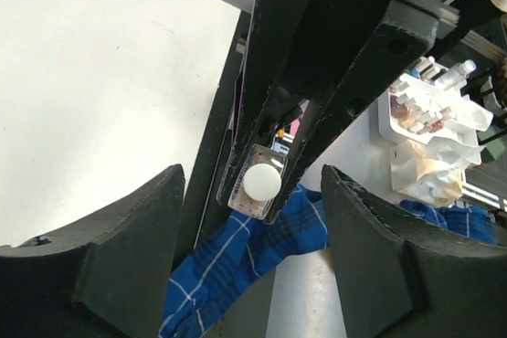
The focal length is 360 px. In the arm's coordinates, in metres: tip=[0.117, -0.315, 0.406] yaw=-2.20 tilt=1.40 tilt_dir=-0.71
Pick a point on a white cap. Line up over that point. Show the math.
White cap: at (263, 182)
Where the gripper would land: (126, 275)
Gap right in the picture ≈ 0.015 m
Gap up in the picture ≈ 0.005 m
Picture right, in the arm's axes = (cos(yaw), sin(yaw)) = (cos(-2.20), sin(-2.20)) = (-0.589, -0.808)
Picture up, in the arm's axes = (-sin(yaw), cos(yaw)) = (0.808, -0.589)
Move = gap right * picture right + gap up * picture up = 0.015 * (-0.589, -0.808) + 0.005 * (0.808, -0.589) = (-0.005, -0.015) m
Goal = tip + move = (0.117, -0.315) + (-0.005, -0.015) = (0.112, -0.330) m
Length of the move = sqrt((-0.005)^2 + (-0.015)^2) = 0.016 m
Lined up to begin with (within 0.02 m)? 0.016 < 0.02, so yes
